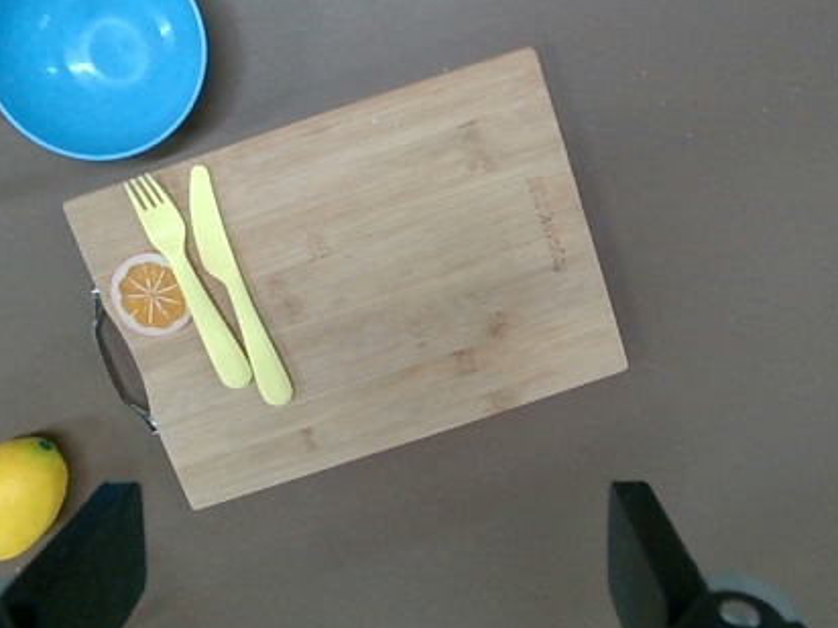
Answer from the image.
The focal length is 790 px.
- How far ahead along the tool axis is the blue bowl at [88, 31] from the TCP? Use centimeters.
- I'd say 34.7 cm.
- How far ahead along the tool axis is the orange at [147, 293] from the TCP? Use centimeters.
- I'd say 36.2 cm.
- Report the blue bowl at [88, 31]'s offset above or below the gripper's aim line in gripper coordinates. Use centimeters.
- Go 14.1 cm up.
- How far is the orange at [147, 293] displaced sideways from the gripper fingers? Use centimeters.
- 17.8 cm to the left or so.
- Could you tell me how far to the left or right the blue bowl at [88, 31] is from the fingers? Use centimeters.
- 20.6 cm to the left, approximately.
